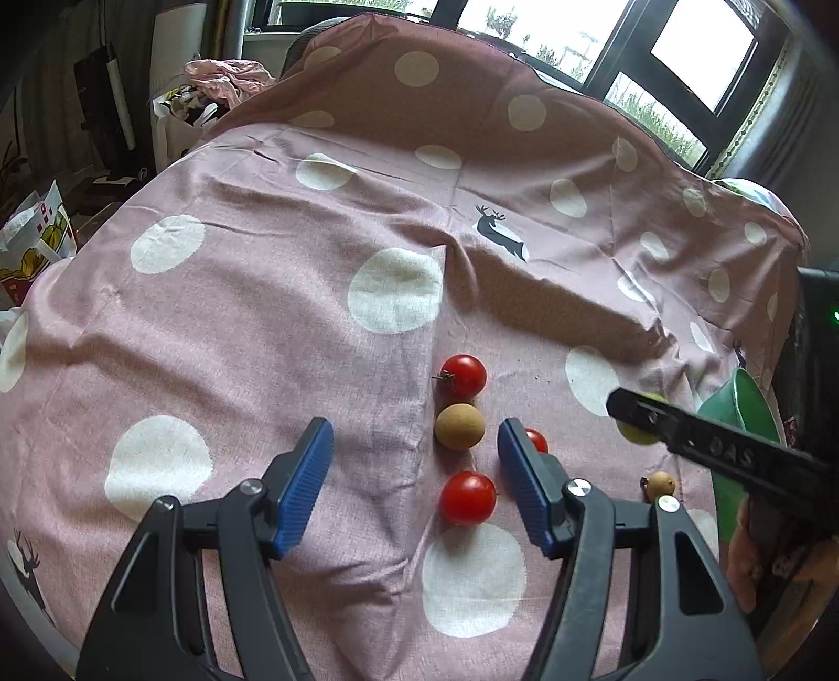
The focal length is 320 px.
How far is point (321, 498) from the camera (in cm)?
12.9
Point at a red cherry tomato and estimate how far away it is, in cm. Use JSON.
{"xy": [469, 497], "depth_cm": 14.3}
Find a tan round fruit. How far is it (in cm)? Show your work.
Pixel: (460, 425)
Edge pixels: (459, 403), (459, 451)
Span in the image = 451 - 403 = 48 px
Physical span: about 2.7 cm
Distance = focal length * physical span / span in the image = 320 * 2.7 / 48 = 18.0 cm
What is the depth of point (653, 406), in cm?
13.8
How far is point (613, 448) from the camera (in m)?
0.21
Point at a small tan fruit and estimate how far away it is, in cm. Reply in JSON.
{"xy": [659, 484], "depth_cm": 18.1}
